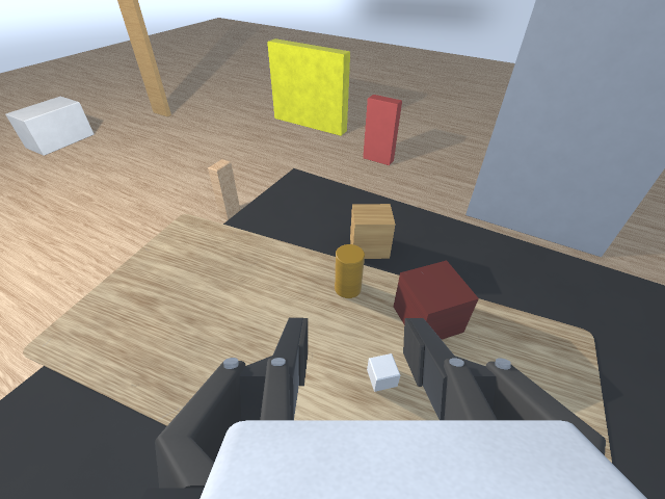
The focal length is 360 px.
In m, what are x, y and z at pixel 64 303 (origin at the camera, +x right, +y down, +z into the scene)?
(-1.085, 0.217, 1.478)

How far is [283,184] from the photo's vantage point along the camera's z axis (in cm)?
52.1

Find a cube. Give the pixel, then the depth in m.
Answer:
[382, 372], 0.286 m

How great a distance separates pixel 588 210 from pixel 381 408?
175.8 centimetres

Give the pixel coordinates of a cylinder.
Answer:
(349,270)

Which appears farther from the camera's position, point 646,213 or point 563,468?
point 646,213

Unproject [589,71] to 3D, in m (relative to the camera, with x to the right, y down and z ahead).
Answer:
(0.943, -0.654, 1.337)

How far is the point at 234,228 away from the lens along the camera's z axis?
44.5cm

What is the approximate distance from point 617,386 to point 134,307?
437mm

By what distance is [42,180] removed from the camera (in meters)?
2.140

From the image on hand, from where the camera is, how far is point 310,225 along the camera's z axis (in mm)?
454

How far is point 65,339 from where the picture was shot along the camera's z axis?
327mm

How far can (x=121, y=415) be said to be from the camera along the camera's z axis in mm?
280

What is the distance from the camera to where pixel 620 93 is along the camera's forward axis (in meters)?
1.329

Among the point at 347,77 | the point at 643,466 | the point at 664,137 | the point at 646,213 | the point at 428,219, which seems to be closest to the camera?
the point at 643,466

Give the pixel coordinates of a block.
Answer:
[435,298]

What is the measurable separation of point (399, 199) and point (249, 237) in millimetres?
1707

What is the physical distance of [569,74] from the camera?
137.1 centimetres

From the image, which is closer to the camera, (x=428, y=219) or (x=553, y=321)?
(x=553, y=321)

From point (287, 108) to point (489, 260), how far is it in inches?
101.50
